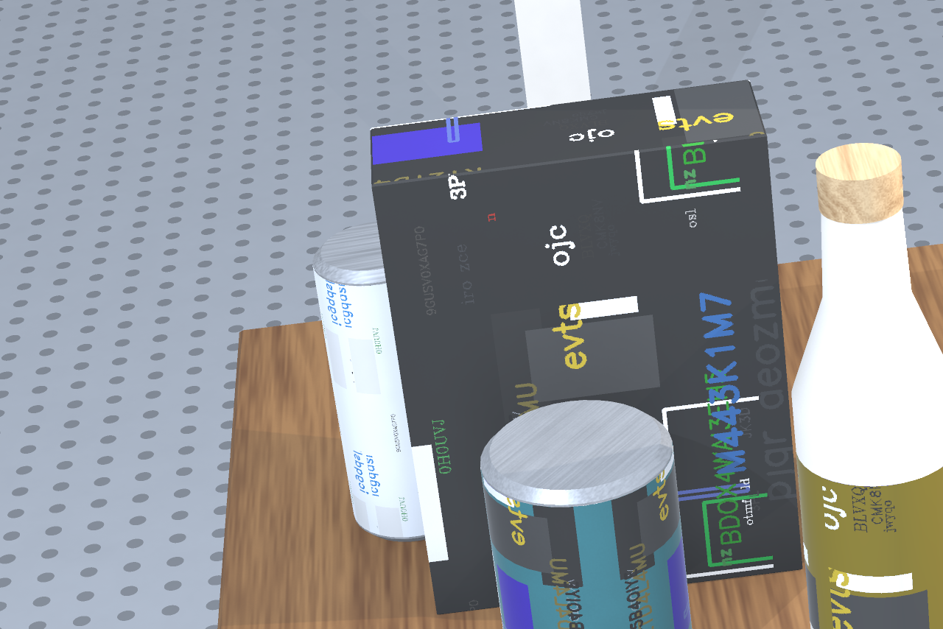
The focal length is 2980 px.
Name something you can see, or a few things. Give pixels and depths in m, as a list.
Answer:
- bottle (869, 412): 1.064 m

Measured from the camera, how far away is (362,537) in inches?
51.36

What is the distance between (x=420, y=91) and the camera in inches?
139.44

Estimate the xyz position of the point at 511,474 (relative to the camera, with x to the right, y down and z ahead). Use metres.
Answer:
(0.015, 0.060, 1.123)

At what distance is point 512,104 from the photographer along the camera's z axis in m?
3.48

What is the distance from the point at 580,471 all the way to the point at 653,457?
0.092ft

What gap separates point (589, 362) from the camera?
1189 millimetres

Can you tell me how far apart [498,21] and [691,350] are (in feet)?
8.34

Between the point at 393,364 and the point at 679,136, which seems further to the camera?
the point at 393,364

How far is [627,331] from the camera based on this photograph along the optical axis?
1183 mm

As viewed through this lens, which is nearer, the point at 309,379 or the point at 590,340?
the point at 590,340

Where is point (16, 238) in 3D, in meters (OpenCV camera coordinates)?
(-0.508, -0.085, 3.321)

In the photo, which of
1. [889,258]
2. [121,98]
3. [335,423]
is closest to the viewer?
[889,258]

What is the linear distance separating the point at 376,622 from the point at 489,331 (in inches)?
5.72

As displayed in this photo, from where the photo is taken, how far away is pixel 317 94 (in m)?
3.57

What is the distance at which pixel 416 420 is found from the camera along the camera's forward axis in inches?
47.20

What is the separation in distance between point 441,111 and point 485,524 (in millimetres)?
2284

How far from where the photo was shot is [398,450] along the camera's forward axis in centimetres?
127.0
